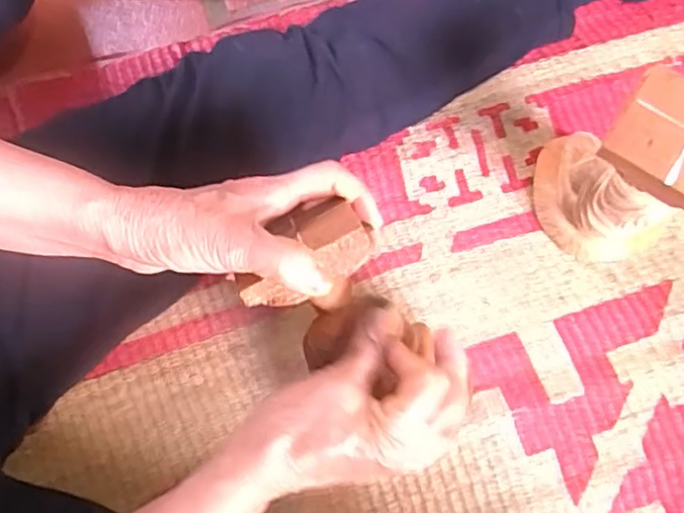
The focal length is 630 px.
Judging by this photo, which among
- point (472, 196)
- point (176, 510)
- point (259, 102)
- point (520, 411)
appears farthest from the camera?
point (472, 196)

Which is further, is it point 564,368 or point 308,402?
point 564,368

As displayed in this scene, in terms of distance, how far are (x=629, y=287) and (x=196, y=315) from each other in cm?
35.8

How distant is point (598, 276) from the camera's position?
0.533 m

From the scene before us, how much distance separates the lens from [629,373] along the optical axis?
0.511 m

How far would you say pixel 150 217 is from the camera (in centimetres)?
32.3

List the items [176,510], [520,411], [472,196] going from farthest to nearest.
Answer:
[472,196]
[520,411]
[176,510]

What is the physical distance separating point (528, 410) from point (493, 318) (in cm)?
7.6

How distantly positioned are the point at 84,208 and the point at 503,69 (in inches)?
15.75

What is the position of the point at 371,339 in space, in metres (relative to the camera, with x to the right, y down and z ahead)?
(0.016, 0.046, 0.347)

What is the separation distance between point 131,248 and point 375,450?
164 mm

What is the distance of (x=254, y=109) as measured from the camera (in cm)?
45.1

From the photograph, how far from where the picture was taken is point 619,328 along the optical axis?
0.520 meters

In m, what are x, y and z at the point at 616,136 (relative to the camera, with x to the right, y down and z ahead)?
(0.163, -0.071, 0.383)

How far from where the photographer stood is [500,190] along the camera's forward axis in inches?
21.70

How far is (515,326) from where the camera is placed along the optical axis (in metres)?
0.518

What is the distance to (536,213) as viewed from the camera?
1.768 feet

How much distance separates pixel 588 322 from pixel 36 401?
428 mm

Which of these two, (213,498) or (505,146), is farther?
(505,146)

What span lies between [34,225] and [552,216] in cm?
39.2

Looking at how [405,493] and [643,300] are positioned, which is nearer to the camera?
[405,493]

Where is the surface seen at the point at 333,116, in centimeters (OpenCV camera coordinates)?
(-0.7, -10.6, 47.7)

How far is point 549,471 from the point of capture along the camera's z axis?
19.07 inches
